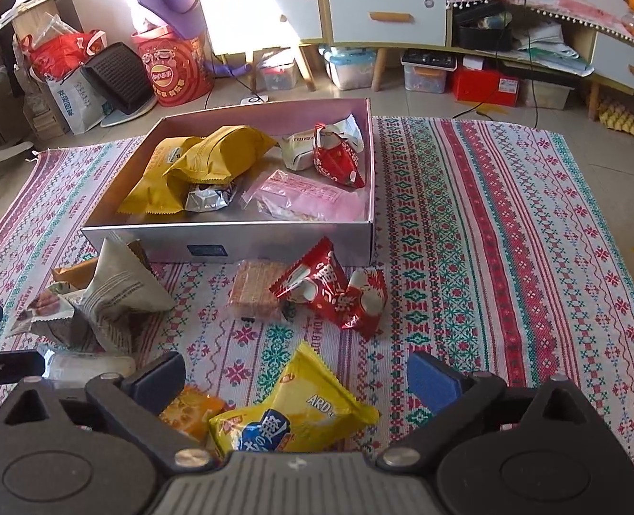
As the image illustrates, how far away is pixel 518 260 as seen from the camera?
256 millimetres

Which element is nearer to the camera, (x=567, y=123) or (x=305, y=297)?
(x=305, y=297)

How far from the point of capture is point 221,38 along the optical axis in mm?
1009

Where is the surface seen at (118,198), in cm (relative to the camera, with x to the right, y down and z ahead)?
(-19.8, -6.1, 31.4)

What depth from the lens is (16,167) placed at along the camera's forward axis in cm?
122.5

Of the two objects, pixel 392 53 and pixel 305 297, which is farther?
pixel 392 53

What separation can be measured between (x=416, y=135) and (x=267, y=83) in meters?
0.984

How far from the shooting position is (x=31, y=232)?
34.6 cm

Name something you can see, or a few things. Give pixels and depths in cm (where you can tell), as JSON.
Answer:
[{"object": "yellow pack", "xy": [299, 416], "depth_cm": 16.8}, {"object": "pink box", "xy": [366, 173]}, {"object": "cloth", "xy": [513, 235], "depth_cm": 27.1}, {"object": "orange pack", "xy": [189, 411], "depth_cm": 18.9}, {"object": "wafer pack", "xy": [256, 289], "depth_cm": 23.3}]

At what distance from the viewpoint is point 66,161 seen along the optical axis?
445 millimetres

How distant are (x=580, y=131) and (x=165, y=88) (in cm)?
157.0

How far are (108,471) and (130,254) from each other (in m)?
0.234

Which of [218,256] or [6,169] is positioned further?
[6,169]

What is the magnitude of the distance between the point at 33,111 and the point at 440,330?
77.35 inches

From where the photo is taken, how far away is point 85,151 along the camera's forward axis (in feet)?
1.474

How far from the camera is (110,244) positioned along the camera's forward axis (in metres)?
0.242

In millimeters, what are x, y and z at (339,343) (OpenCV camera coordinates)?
(15, 55, 225)

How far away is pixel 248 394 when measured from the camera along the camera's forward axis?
0.680 ft
